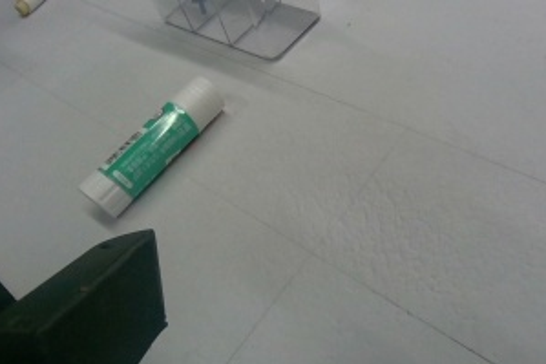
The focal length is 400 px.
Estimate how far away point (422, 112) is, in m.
0.232
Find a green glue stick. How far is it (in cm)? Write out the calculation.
Pixel: (132, 169)
Endpoints: (96, 202), (216, 90)
Size in pixels = √((216 - 96)² + (202 - 90)²) = 164 px
Physical size ≈ 9.5 cm
Depth = focal length × physical size / size in pixels = 400 × 9.5 / 164 = 23.2 cm
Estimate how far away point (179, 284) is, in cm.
20.1
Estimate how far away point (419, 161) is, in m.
0.215
